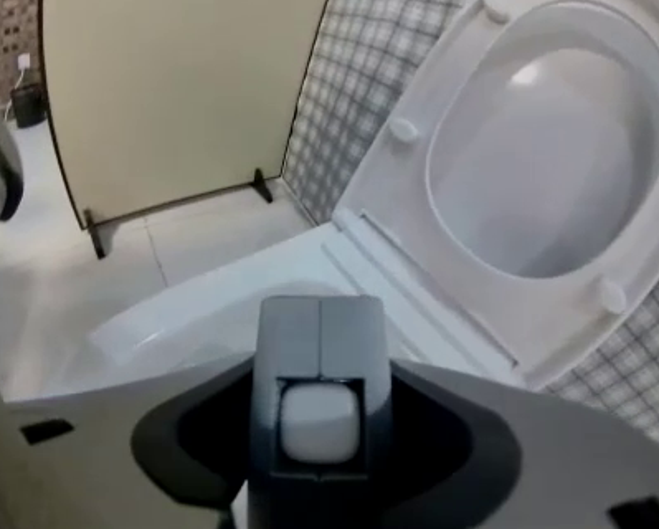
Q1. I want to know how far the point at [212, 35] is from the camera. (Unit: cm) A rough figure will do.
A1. 52 centimeters

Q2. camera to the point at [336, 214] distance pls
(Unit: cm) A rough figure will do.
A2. 39 centimeters

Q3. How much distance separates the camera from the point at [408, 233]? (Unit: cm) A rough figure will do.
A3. 33 centimeters

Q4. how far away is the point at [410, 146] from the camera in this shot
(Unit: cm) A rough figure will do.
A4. 28 centimeters

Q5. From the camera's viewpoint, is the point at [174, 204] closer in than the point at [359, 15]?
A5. no

